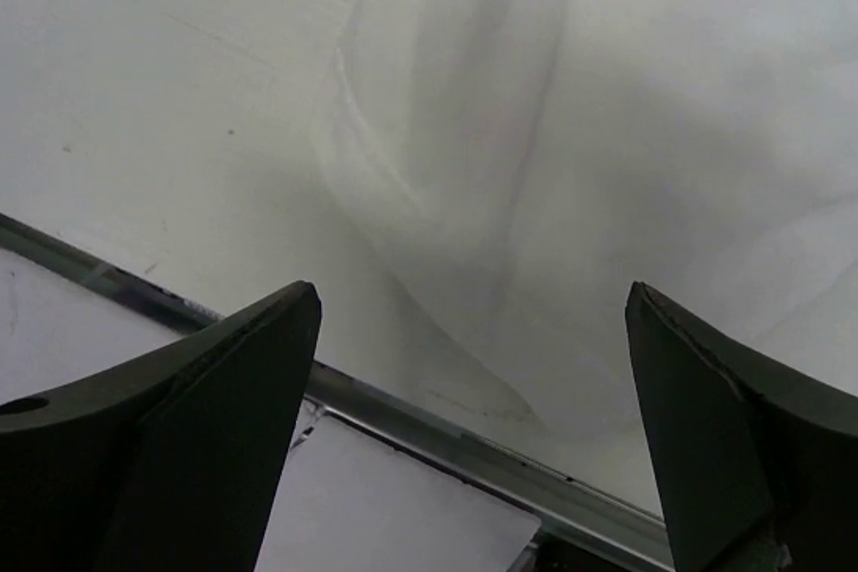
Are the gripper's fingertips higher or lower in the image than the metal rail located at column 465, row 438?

Higher

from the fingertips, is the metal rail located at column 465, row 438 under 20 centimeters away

Yes

